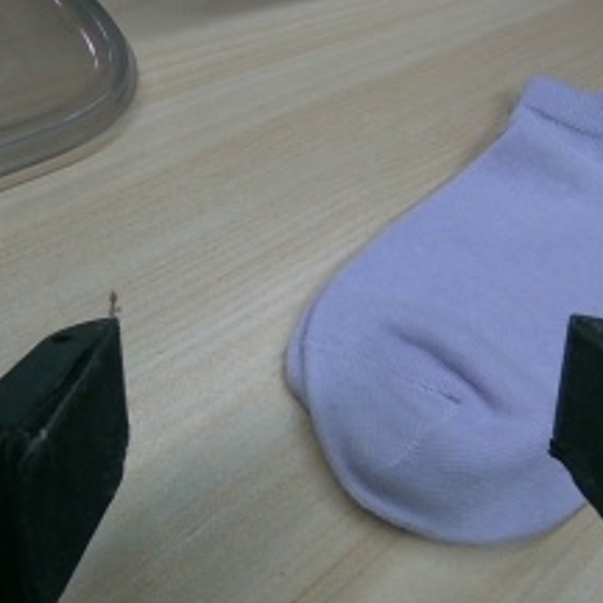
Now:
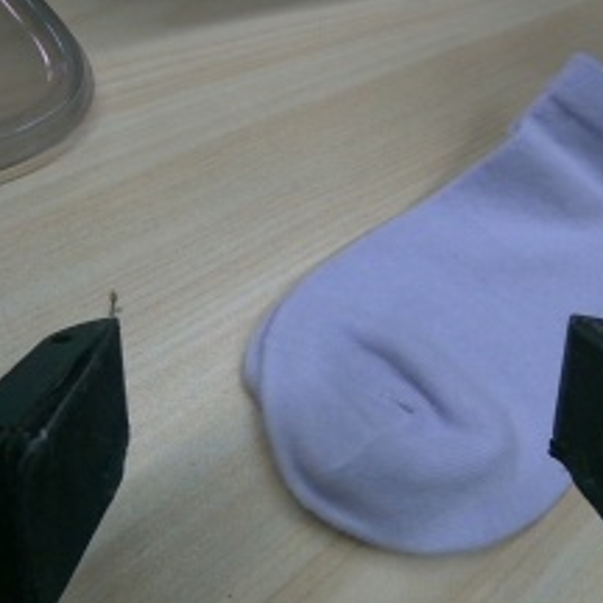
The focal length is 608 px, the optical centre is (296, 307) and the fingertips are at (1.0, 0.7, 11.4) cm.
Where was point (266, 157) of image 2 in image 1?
[308, 143]
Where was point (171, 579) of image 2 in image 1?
[225, 556]
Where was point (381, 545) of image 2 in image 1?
[428, 532]
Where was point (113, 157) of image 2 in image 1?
[158, 145]
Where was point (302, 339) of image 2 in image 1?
[341, 334]
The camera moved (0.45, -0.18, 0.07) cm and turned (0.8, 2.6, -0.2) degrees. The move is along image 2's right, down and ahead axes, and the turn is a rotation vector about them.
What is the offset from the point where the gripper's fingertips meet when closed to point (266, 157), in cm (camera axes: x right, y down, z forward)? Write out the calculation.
In image 1: (308, 143)
Lens distortion: small
Corrected for the turn = (308, 143) rotated by (-0.8, -2.6, 0.2) degrees = (281, 152)
Shift in x = 281 − 266 = 15 px
Pixels from centre = 281 − 296 = -15 px
Depth = (focal length × move right − pixels from centre × move ahead) ÷ shift = (608 × 0.45 − (-15) × 0.07) ÷ 15 = (273.6 − (-1.05)) ÷ 15 = 274.65 ÷ 15 = 18.3 cm
Right of the camera = (x − centre x) × depth ÷ focal length = (266 − 296) × 18.3 ÷ 608 = -0.9 cm
Down from the camera = (y − centre y) × depth ÷ focal length = (157 − 307) × 18.3 ÷ 608 = -4.5 cm
Offset = (right, down, depth) − fingertips = (-0.9, -4.5, 18.3) − (1.0, 0.7, 11.4) = (-1.9, -5.2, 6.9) cm
If I closed now, would that point be between the fingertips? no
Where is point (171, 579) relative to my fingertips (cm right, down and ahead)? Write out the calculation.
In image 1: (225, 556)
Lens distortion: small
Corrected for the turn = (225, 556) rotated by (-0.8, -2.6, 0.2) degrees = (195, 567)
Shift in x = 195 − 171 = 24 px
Pixels from centre = 195 − 296 = -101 px
Depth = (focal length × move right − pixels from centre × move ahead) ÷ shift = (608 × 0.45 − (-101) × 0.07) ÷ 24 = (273.6 − (-7.07)) ÷ 24 = 280.67 ÷ 24 = 11.7 cm
Right of the camera = (x − centre x) × depth ÷ focal length = (171 − 296) × 11.7 ÷ 608 = -2.4 cm
Down from the camera = (y − centre y) × depth ÷ focal length = (579 − 307) × 11.7 ÷ 608 = 5.2 cm
Offset = (right, down, depth) − fingertips = (-2.4, 5.2, 11.7) − (1.0, 0.7, 11.4) = (-3.4, 4.5, 0.3) cm
If I closed now, would that point be between the fingertips? no
